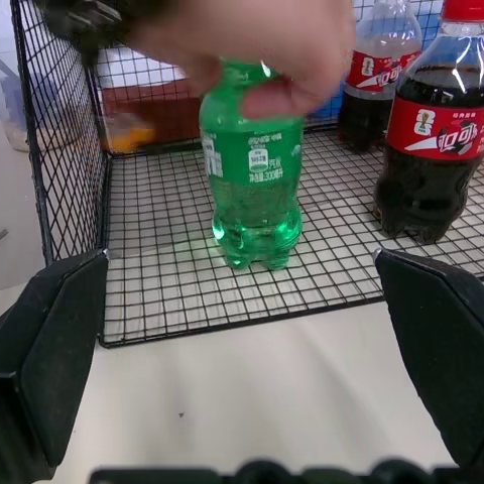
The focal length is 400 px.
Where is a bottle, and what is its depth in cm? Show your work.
Pixel: (253, 193)
Endpoints: (204, 165), (300, 167)
Apparent size = sqrt((300 - 204)^2 + (167 - 165)^2) = 96 px
Real size ≈ 5.7 cm
Distance = focal length * real size / apparent size = 400 * 5.7 / 96 = 23.8 cm
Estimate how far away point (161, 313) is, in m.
0.25
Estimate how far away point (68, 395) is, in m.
0.07
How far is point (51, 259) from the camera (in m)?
0.17
